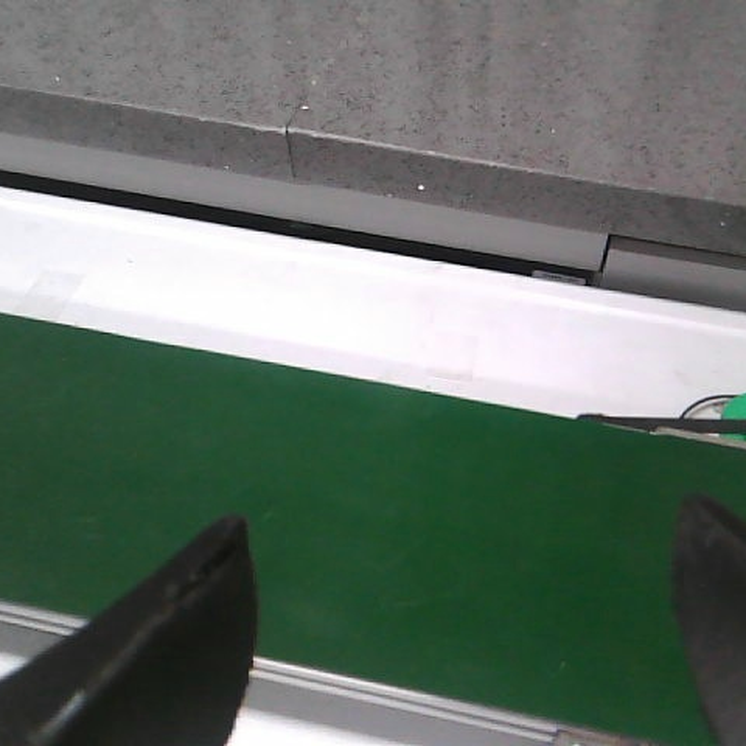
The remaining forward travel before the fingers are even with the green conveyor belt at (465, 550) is 19 cm.
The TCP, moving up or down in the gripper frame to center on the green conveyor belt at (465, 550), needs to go 13 cm down.
